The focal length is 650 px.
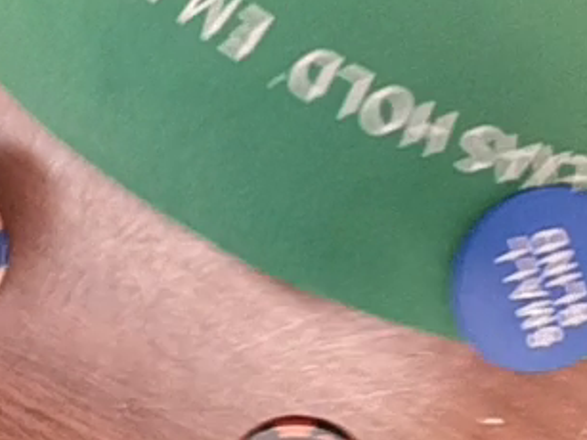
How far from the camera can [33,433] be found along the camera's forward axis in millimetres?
180

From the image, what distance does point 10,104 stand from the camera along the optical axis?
0.504ft

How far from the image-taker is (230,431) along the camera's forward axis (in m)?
0.175

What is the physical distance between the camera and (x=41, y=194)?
0.160 meters

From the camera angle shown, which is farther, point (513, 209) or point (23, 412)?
point (23, 412)

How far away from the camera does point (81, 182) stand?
0.158 meters

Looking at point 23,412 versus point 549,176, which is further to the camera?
point 23,412

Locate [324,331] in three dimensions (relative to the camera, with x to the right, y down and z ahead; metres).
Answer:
(0.008, 0.029, 0.165)

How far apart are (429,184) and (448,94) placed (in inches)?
0.85

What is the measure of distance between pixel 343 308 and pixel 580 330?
6.2cm

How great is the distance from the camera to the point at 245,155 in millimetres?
152

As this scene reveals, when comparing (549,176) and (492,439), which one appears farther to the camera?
(492,439)

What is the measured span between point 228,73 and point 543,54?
0.074 meters

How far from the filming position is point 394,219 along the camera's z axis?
0.505ft

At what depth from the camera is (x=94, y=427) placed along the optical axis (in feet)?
0.582

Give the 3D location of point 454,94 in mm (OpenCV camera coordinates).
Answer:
(37, -29, 146)

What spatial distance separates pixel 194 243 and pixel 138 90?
0.040m

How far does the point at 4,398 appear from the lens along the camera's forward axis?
0.177 meters

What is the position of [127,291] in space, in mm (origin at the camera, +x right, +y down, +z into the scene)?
(-43, 19, 165)

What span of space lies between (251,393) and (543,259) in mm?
84

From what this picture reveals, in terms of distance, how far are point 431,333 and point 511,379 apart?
28 mm
